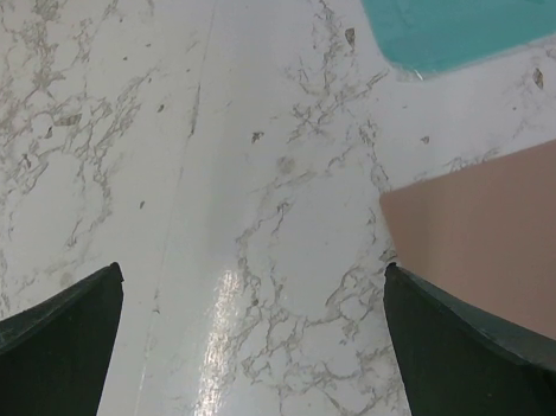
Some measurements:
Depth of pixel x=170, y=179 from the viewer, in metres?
Depth: 0.354 metres.

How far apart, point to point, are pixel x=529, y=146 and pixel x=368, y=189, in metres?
It's about 0.105 metres.

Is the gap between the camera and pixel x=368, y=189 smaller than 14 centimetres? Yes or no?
No

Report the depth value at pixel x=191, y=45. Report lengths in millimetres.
I'd say 373 millimetres.

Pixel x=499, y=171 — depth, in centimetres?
About 30.3 centimetres from the camera.

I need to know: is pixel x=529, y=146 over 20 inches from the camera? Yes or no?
No

